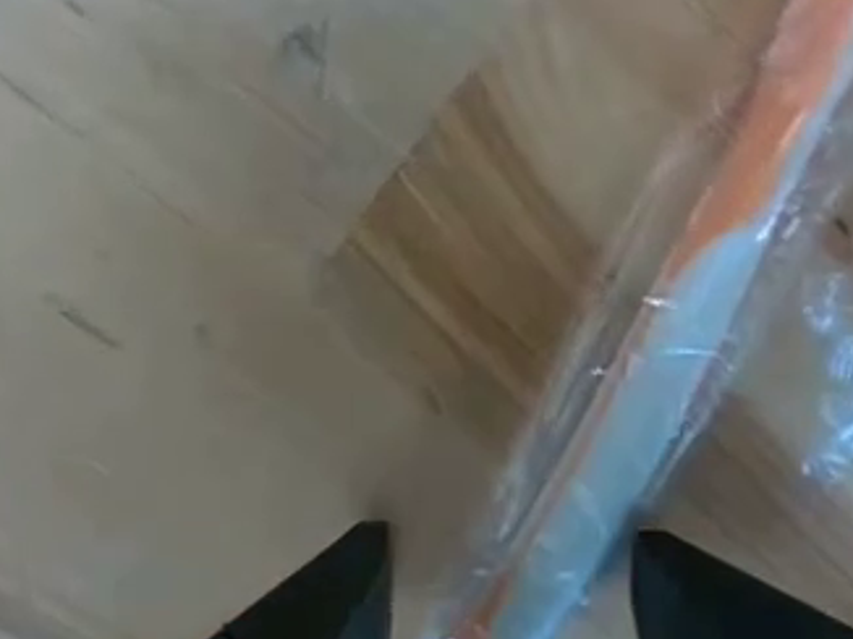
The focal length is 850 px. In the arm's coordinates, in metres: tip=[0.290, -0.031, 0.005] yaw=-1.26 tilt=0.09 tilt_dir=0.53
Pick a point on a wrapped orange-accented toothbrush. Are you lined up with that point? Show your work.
Wrapped orange-accented toothbrush: pixel (639, 433)
Spot straight below the gripper: (514, 561)
Gap right in the image: about 0.014 m
Gap up in the image: about 0.018 m
Image right, in the arm's axes = (cos(yaw), sin(yaw)) = (cos(-1.26), sin(-1.26)) = (0.306, -0.952)
Image up, in the arm's axes = (-sin(yaw), cos(yaw)) = (0.952, 0.306)
Move = gap right * image right + gap up * image up = 0.014 * (0.306, -0.952) + 0.018 * (0.952, 0.306) = (0.021, -0.008) m
Goal = tip + move = (0.290, -0.031) + (0.021, -0.008) = (0.311, -0.039) m
Distance to move = sqrt(0.021^2 + (-0.008)^2) = 0.022 m
Lined up (within 0.02 m)? 0.022 >= 0.02, so no
